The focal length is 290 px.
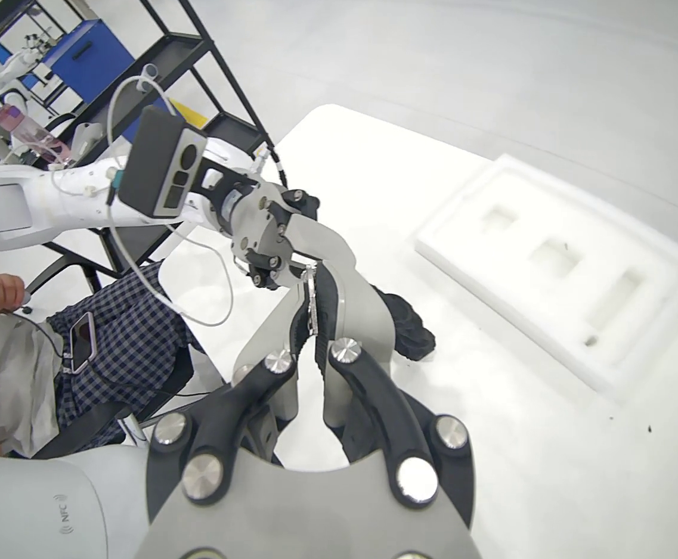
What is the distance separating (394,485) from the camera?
0.056 m

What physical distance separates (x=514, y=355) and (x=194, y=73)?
1.492m

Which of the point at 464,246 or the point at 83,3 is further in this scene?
the point at 83,3

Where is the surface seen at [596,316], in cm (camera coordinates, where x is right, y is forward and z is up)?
(31.4, 34.8, -4.5)

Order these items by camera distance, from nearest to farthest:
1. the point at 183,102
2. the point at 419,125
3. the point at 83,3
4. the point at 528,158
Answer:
the point at 528,158 → the point at 419,125 → the point at 183,102 → the point at 83,3

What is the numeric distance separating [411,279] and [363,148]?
322mm

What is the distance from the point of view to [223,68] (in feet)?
2.867

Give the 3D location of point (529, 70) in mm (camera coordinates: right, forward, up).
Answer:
(949, 1390, 1040)

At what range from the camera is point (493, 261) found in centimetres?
40.7

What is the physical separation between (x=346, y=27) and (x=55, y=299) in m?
2.852

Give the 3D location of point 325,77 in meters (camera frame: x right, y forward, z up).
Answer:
(-0.098, 1.849, 1.340)

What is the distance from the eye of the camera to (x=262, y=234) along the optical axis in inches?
9.21

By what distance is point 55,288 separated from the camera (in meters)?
1.751

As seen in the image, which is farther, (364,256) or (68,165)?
(68,165)

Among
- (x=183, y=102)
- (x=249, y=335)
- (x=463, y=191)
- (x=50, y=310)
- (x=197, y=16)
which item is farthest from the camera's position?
(x=183, y=102)

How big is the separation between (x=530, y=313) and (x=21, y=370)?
3.152ft

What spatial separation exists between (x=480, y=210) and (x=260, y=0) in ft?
13.105

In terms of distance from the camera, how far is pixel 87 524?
0.757ft

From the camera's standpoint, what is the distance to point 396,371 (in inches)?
16.32

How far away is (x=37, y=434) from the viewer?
524 mm

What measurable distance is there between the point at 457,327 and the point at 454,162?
0.308m

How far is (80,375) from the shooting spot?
1.888 ft

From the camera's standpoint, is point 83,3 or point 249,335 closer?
point 249,335
